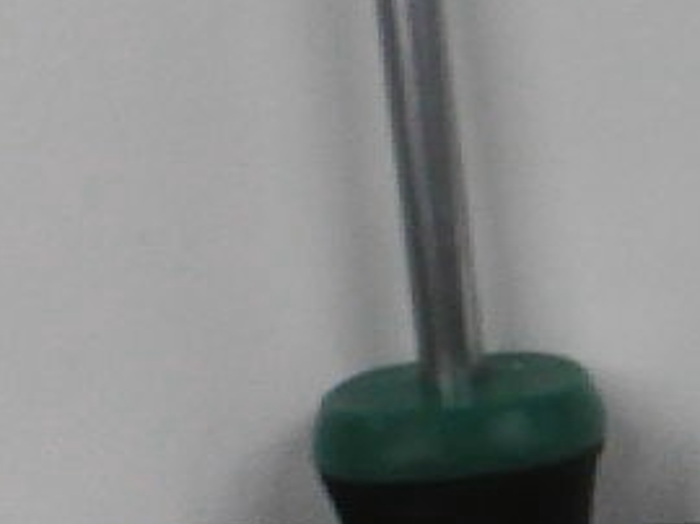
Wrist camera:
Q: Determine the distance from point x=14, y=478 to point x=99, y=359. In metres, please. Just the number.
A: 0.015
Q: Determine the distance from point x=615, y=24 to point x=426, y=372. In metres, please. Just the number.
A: 0.038
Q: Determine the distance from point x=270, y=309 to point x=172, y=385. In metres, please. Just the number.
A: 0.012
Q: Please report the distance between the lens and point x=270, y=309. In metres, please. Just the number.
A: 0.125
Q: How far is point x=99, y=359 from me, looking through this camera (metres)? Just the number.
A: 0.127
